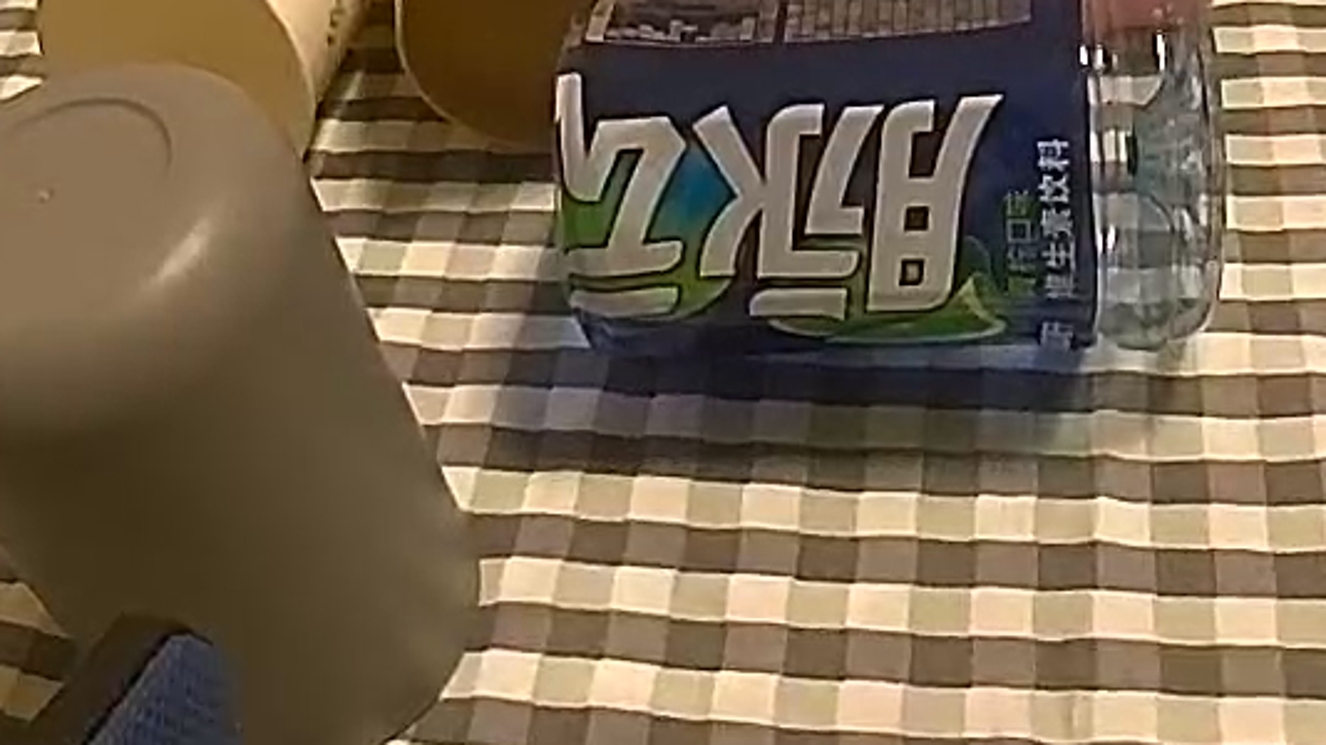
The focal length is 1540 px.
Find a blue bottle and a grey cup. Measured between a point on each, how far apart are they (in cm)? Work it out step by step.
Blue bottle: at (982, 157), depth ≈ 24.0 cm
Grey cup: at (127, 348), depth ≈ 17.2 cm
Gap in the image plane ≈ 11.1 cm
Depth gap = 24.0 - 17.2 = 6.8 cm
Straight-line distance = sqrt(gap in the image plane^2 + depth gap^2) = sqrt(11.1^2 + 6.8^2) = 13.0 cm
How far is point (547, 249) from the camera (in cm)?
31.2
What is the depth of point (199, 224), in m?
0.181
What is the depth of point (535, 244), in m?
0.314
